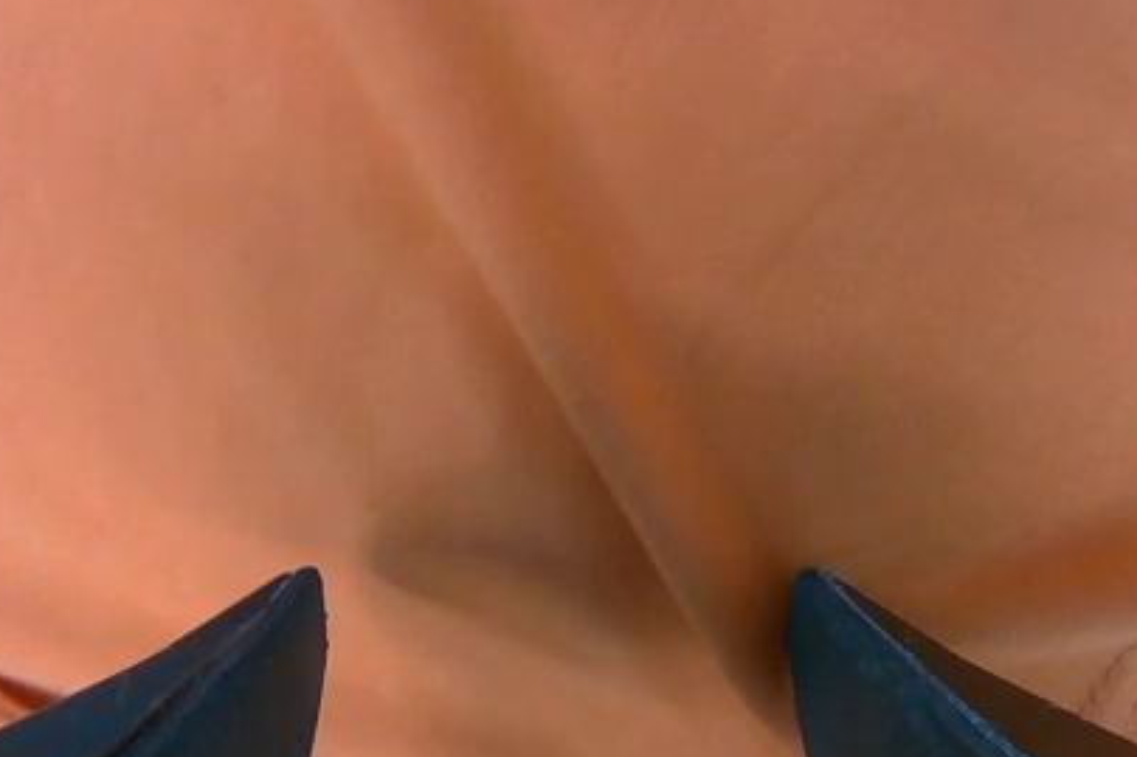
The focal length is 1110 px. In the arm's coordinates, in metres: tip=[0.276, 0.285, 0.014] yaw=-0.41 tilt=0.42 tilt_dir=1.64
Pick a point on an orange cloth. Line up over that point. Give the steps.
Orange cloth: pixel (547, 209)
Where the gripper would land: (565, 573)
Error right in the image ≈ -0.001 m
Error up in the image ≈ 0.053 m
Image right, in the arm's axes = (cos(yaw), sin(yaw)) = (cos(-0.41), sin(-0.41)) = (0.917, -0.399)
Image up, in the arm's axes = (-sin(yaw), cos(yaw)) = (0.399, 0.917)
Move = error right * image right + error up * image up = -0.001 * (0.917, -0.399) + 0.053 * (0.399, 0.917) = (0.020, 0.049) m
New position = tip + move = (0.276, 0.285) + (0.020, 0.049) = (0.296, 0.334) m
Length of the move = sqrt(0.020^2 + 0.049^2) = 0.053 m
Lined up already (within 0.02 m)? 0.053 >= 0.02, so no
